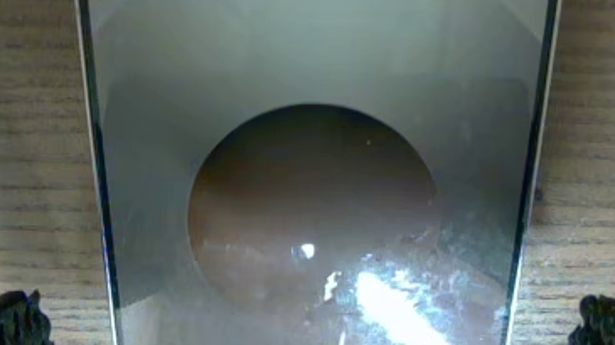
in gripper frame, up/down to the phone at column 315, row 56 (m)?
0.044 m up

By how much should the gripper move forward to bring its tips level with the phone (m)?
approx. 0.016 m

